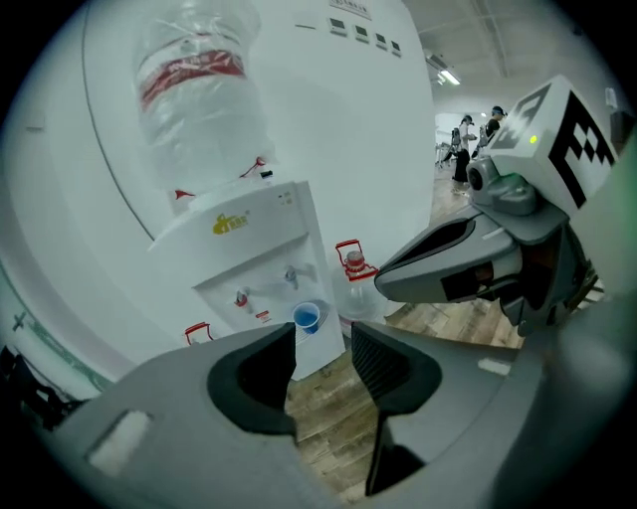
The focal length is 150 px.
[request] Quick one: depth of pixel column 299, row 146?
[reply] I'd estimate 0.429m.
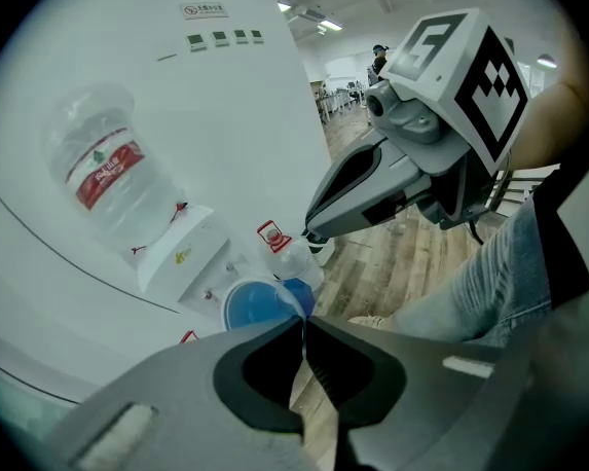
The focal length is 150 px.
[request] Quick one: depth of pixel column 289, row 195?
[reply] I'd estimate 1.033m.
